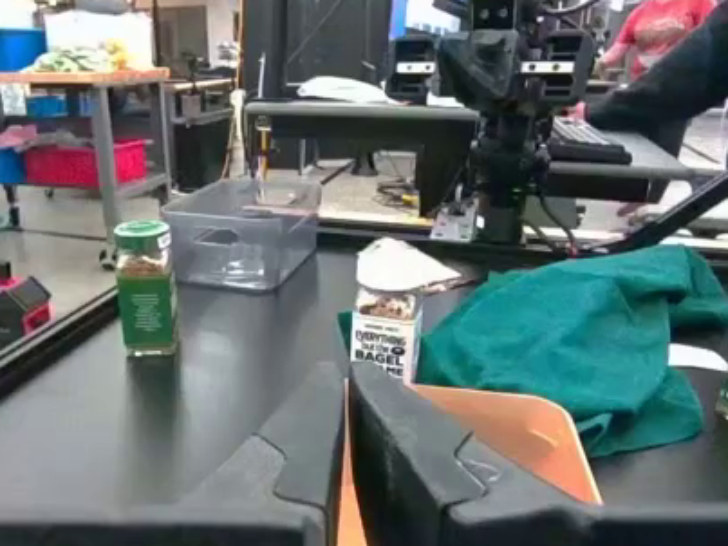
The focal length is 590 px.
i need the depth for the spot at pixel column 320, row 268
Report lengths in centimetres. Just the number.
69.7

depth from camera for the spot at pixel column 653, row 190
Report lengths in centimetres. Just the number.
107.9

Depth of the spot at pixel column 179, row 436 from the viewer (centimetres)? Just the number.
37.9

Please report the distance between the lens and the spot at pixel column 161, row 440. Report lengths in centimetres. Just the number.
37.4

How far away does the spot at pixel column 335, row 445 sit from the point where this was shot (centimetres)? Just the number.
7.1

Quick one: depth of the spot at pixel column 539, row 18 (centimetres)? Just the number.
59.0

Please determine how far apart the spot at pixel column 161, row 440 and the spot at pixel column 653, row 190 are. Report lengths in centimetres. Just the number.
97.8

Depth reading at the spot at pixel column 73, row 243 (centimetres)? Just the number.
345.4

